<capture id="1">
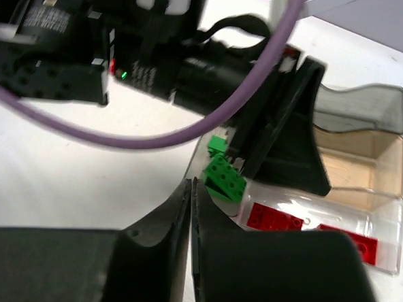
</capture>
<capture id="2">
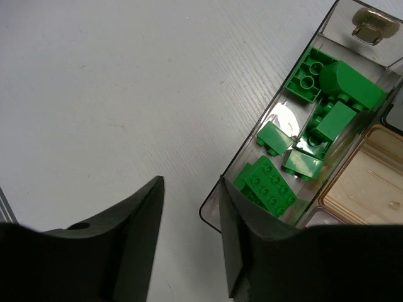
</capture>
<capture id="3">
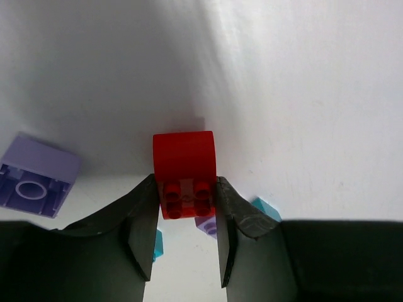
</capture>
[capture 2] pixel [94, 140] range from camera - 12.6 inches.
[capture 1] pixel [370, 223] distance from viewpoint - 12.8 inches.
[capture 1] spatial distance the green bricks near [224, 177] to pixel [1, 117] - 17.7 inches.
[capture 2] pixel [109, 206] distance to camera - 12.4 inches.
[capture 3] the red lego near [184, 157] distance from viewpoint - 5.0 inches.
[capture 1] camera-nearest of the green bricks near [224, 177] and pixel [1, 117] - The green bricks near [224, 177].
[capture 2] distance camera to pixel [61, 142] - 13.0 inches.
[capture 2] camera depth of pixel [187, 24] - 11.5 inches.
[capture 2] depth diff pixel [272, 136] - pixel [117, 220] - 6.3 inches.
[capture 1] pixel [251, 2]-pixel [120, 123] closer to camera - Pixel [120, 123].
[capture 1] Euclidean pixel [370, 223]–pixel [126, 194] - 12.9 inches.
